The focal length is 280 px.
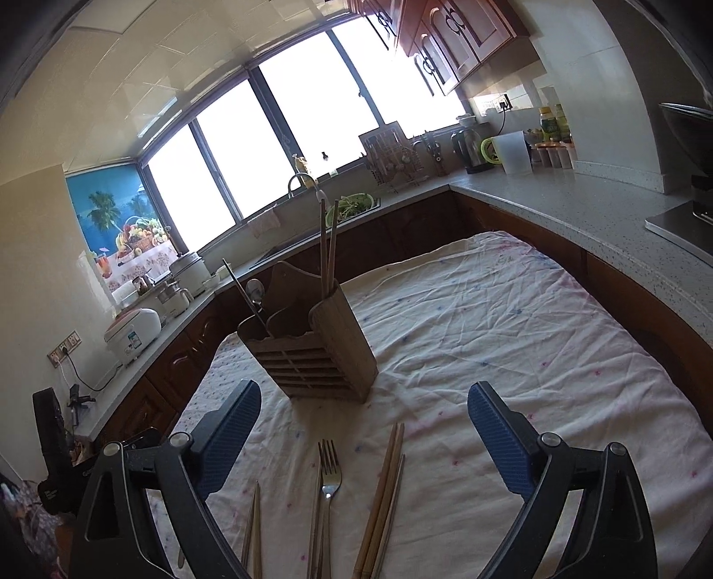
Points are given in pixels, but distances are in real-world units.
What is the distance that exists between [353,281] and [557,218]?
451 mm

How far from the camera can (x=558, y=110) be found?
656 millimetres

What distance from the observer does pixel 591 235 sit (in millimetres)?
302

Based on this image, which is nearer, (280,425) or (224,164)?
(280,425)

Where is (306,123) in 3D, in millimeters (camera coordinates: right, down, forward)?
(-407, -1326, 1646)

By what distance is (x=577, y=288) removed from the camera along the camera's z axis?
30.7 centimetres

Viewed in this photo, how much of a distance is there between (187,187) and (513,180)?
2393 mm

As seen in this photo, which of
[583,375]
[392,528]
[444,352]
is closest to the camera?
[392,528]

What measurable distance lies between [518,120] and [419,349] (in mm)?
1430

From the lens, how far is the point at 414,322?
0.43 m

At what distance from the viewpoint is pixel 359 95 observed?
1534 millimetres

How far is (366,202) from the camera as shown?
144.6cm

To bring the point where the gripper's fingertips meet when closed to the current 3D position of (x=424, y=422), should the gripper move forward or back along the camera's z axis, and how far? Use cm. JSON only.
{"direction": "forward", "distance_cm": 13.5}

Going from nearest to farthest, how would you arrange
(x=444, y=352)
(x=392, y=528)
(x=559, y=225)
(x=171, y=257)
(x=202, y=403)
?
(x=392, y=528) < (x=444, y=352) < (x=559, y=225) < (x=202, y=403) < (x=171, y=257)

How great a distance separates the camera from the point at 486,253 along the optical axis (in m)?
0.50

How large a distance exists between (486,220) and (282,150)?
5.334ft

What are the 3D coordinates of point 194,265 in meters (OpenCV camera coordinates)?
(-1.185, -0.286, 1.670)

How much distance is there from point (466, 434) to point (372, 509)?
0.371ft

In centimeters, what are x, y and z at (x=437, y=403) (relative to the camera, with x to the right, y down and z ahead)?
(8.2, 10.7, 27.9)

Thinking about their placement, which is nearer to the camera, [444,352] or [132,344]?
[444,352]

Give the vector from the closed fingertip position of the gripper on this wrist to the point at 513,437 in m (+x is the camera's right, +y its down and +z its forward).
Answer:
(0.046, 0.005, -0.060)

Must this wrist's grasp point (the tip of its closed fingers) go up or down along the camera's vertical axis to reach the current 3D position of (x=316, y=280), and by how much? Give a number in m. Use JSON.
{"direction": "up", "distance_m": 0.066}

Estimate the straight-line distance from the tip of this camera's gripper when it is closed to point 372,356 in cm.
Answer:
23.5

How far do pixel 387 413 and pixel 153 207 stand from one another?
2655 mm

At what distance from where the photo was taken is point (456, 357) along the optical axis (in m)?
0.32

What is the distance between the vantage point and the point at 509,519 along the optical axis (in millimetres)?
139
